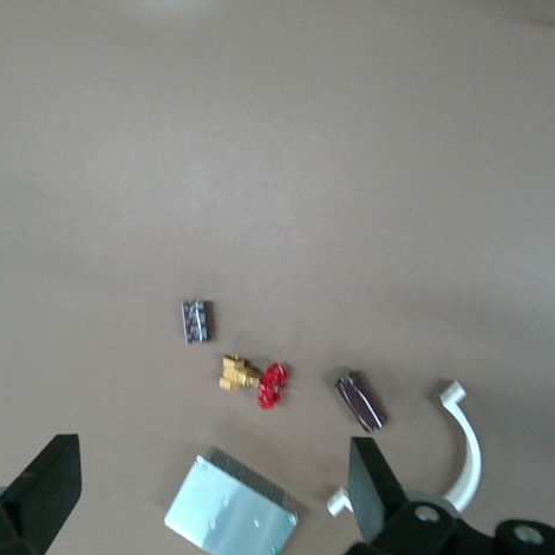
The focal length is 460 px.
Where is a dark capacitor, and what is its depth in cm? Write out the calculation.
Position in the image: (360, 399)
Opposite edges: (344, 373), (378, 431)
Span in pixels = √((378 − 344)² + (431 − 373)²) = 67 px
Actual span ≈ 7.0 cm
Depth = focal length × actual span ÷ span in pixels = 460 × 7.0 ÷ 67 = 48.1 cm
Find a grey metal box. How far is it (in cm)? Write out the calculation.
Position in the image: (229, 509)
Opposite edges: (183, 482), (283, 545)
Span in pixels = √((283 − 183)² + (545 − 482)²) = 118 px
Actual span ≈ 13.0 cm
Depth = focal length × actual span ÷ span in pixels = 460 × 13.0 ÷ 118 = 50.7 cm
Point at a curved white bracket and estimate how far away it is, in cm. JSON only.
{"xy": [468, 456], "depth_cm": 47.7}
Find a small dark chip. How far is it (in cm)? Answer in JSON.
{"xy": [195, 321], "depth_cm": 51.5}
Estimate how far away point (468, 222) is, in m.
0.47
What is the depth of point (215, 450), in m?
0.55
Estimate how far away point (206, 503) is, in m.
0.52
